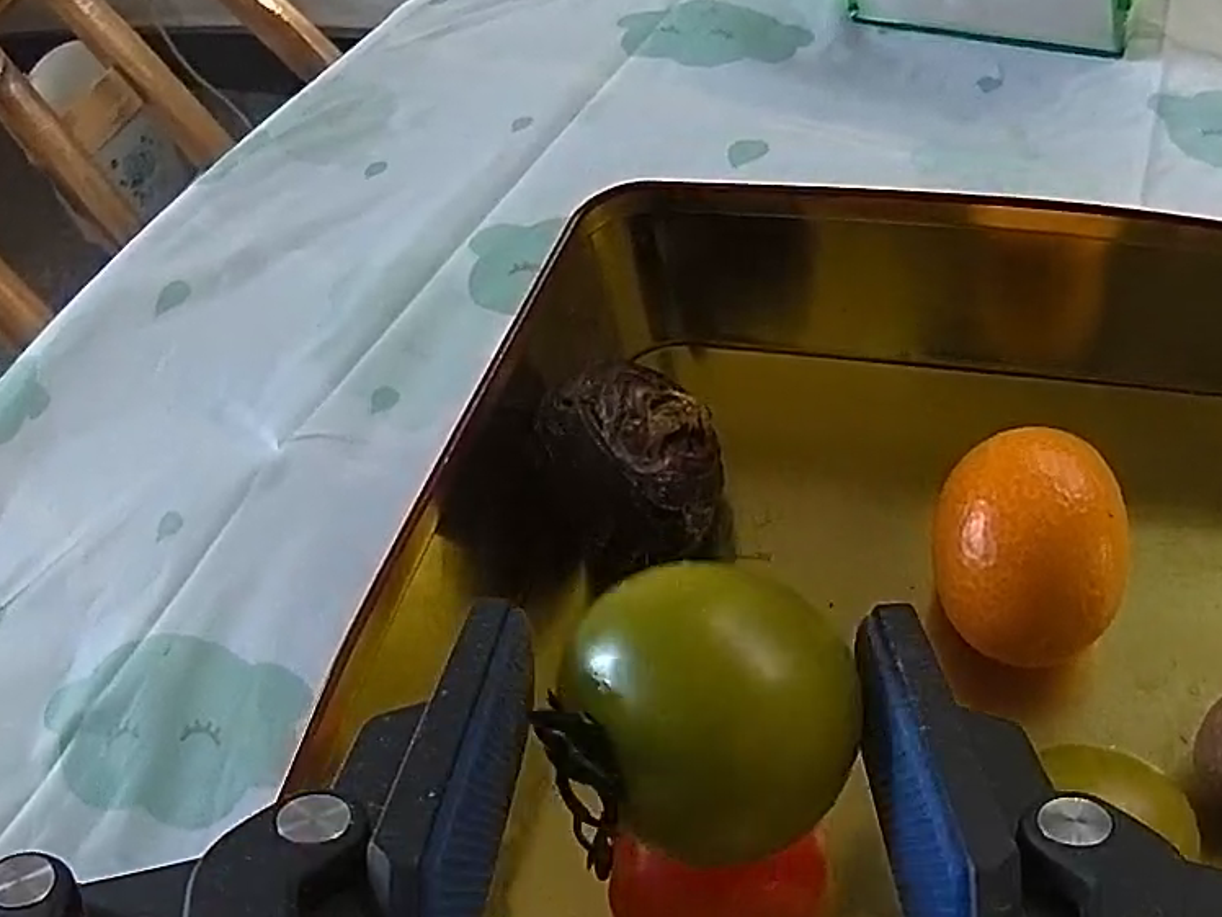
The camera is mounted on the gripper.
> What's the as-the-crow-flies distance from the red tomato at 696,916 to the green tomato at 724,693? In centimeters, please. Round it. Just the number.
6
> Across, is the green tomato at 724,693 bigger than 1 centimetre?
Yes
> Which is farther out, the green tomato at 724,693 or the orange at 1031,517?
orange
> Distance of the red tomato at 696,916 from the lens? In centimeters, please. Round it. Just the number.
13
